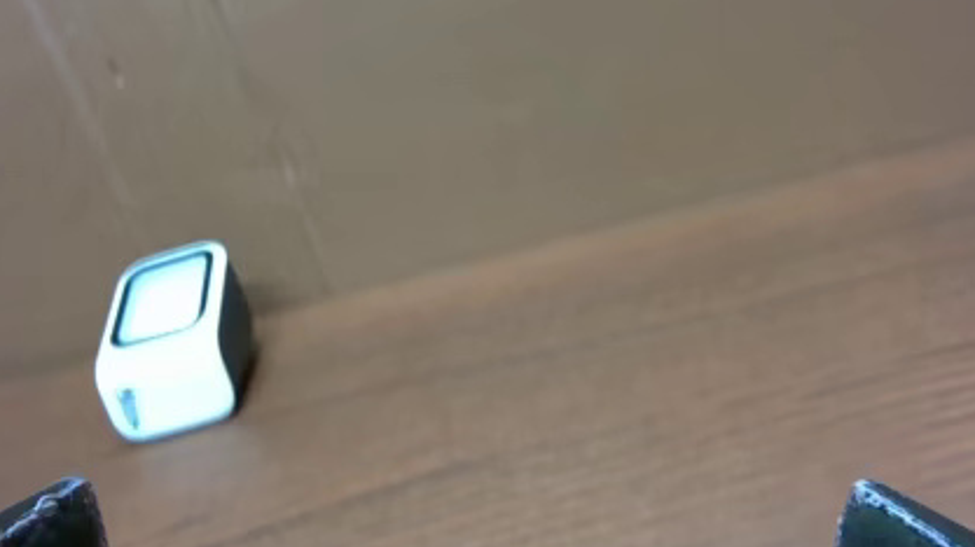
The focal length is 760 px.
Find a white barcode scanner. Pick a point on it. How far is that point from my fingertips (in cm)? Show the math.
Where the fingertips would meet: at (463, 522), depth ≈ 9.5 cm
White barcode scanner: at (178, 333), depth ≈ 52.1 cm
Ahead = object depth − fingertip depth = 52.1 − 9.5 = 42.6 cm
Right of the fingertips ≈ -19.7 cm
Down from the fingertips ≈ 2.6 cm
Distance = √(ahead² + right² + down²) = √(42.6² + (-19.7)² + 2.6²) = 47.0 cm
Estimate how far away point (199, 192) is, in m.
0.65
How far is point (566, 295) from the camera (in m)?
0.55
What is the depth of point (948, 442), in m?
0.33
